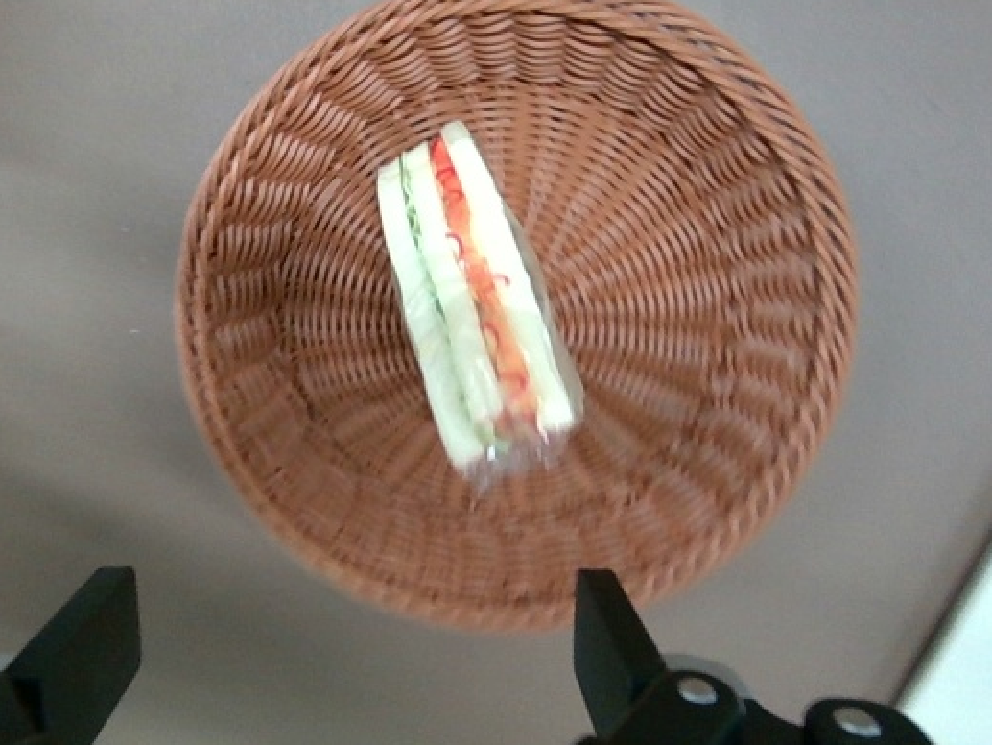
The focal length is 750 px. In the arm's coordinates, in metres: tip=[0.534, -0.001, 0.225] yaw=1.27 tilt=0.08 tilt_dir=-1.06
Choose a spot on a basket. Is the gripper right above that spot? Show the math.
Basket: pixel (699, 239)
Spot straight below the gripper: (415, 351)
Gap right in the image: about 0.134 m
Gap up in the image: about 0.055 m
Image right, in the arm's axes = (cos(yaw), sin(yaw)) = (cos(1.27), sin(1.27)) = (0.296, 0.955)
Image up, in the arm's axes = (-sin(yaw), cos(yaw)) = (-0.955, 0.296)
Move = gap right * image right + gap up * image up = 0.134 * (0.296, 0.955) + 0.055 * (-0.955, 0.296) = (-0.013, 0.144) m
New position = tip + move = (0.534, -0.001) + (-0.013, 0.144) = (0.521, 0.143) m
Distance to move = sqrt((-0.013)^2 + 0.144^2) = 0.145 m
Lined up (within 0.02 m)? 0.145 >= 0.02, so no
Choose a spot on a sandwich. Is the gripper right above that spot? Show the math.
Sandwich: pixel (474, 296)
Spot straight below the gripper: (415, 351)
Gap right in the image: about 0.027 m
Gap up in the image: about 0.042 m
Image right, in the arm's axes = (cos(yaw), sin(yaw)) = (cos(1.27), sin(1.27)) = (0.296, 0.955)
Image up, in the arm's axes = (-sin(yaw), cos(yaw)) = (-0.955, 0.296)
Move = gap right * image right + gap up * image up = 0.027 * (0.296, 0.955) + 0.042 * (-0.955, 0.296) = (-0.032, 0.038) m
New position = tip + move = (0.534, -0.001) + (-0.032, 0.038) = (0.502, 0.037) m
Distance to move = sqrt((-0.032)^2 + 0.038^2) = 0.050 m
Lined up (within 0.02 m)? 0.050 >= 0.02, so no
